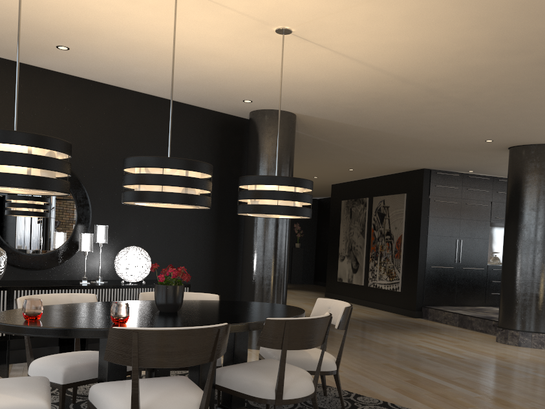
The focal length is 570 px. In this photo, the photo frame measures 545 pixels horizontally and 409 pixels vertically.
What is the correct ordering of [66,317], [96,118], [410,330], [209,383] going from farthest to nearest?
[410,330] → [96,118] → [66,317] → [209,383]

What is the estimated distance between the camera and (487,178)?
10.9m

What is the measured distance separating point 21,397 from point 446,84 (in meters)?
4.31

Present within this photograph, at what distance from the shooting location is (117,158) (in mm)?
5940

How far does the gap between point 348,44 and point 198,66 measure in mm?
1420

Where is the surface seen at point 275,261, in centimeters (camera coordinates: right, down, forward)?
(3, 65, 649)

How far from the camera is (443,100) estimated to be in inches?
229

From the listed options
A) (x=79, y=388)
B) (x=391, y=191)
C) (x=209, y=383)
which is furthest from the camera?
(x=391, y=191)

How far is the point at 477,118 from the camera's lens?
651 centimetres

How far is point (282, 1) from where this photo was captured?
3.73 metres

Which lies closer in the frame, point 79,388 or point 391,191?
point 79,388

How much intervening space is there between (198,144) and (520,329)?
4.93 m

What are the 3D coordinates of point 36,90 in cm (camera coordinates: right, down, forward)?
(-217, -103, 540)

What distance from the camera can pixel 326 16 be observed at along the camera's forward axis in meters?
3.92

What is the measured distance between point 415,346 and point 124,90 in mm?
4632

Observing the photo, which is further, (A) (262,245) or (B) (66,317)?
(A) (262,245)

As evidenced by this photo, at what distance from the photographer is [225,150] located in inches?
272

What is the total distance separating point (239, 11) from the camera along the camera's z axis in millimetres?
3913

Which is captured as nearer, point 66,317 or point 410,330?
point 66,317

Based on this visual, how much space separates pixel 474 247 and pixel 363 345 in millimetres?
4709

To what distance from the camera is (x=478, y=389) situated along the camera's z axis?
5.00 metres

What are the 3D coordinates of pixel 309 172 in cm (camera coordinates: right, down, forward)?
(76, -65, 1193)

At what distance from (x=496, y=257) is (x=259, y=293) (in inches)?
284
